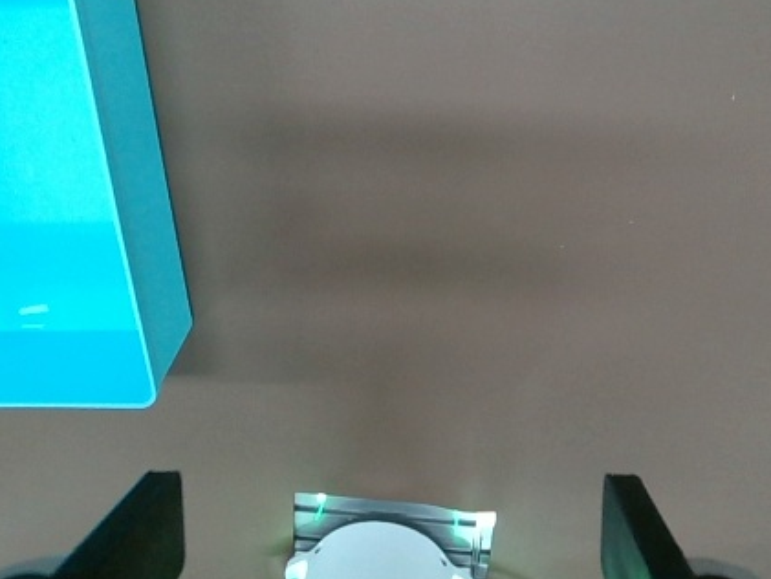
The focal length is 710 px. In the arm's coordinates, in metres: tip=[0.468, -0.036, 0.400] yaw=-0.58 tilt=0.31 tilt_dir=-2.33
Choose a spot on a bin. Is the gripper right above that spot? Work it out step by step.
Bin: at (143, 231)
Where the gripper would land: (456, 97)
Gap right in the image ≈ -0.226 m
Gap up in the image ≈ -0.080 m
Image right, in the arm's axes = (cos(yaw), sin(yaw)) = (cos(-0.58), sin(-0.58)) = (0.836, -0.548)
Image up, in the arm's axes = (-sin(yaw), cos(yaw)) = (0.548, 0.836)
Move = gap right × image right + gap up × image up = -0.226 × (0.836, -0.548) + (-0.080) × (0.548, 0.836) = (-0.233, 0.057) m
Target = tip + move = (0.468, -0.036) + (-0.233, 0.057) = (0.235, 0.021) m
Distance to move = √((-0.233)² + 0.057²) = 0.240 m
Lined up (within 0.02 m)? 0.240 ≥ 0.02, so no
